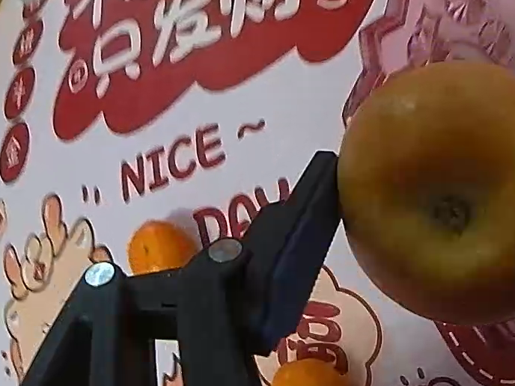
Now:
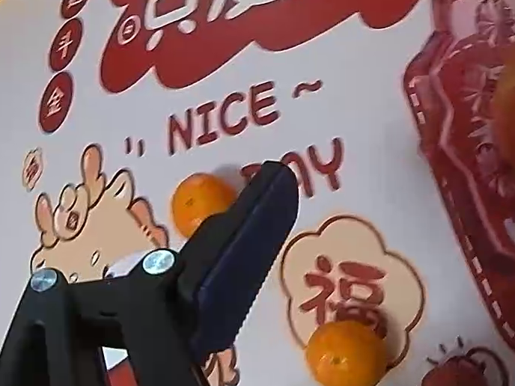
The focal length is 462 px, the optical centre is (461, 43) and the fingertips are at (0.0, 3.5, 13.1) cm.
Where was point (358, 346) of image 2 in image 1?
[320, 383]
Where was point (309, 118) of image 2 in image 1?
[254, 159]
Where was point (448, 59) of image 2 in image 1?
[382, 93]
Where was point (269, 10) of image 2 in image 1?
[211, 50]
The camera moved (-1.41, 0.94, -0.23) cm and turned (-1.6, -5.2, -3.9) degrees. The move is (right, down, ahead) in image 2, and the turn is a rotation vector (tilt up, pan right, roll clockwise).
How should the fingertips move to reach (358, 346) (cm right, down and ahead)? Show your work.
In image 1: (320, 383)
Lens distortion: too large to triangulate
Depth ~ 17.6 cm
Right of the camera ~ -4.8 cm
Down from the camera ~ 14.0 cm
Offset = (right, down, depth) - fingertips = (-4.8, 14.0, 17.6) - (0.0, 3.5, 13.1) = (-4.8, 10.5, 4.5) cm
Would closing now pinch that exact spot? no
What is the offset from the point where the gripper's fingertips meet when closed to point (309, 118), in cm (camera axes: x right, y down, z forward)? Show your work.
In image 1: (254, 159)
Lens distortion: too large to triangulate
Depth ~ 27.8 cm
Right of the camera ~ -9.6 cm
Down from the camera ~ 4.7 cm
Offset = (right, down, depth) - fingertips = (-9.6, 4.7, 27.8) - (0.0, 3.5, 13.1) = (-9.6, 1.2, 14.7) cm
Would closing now pinch that exact spot? no
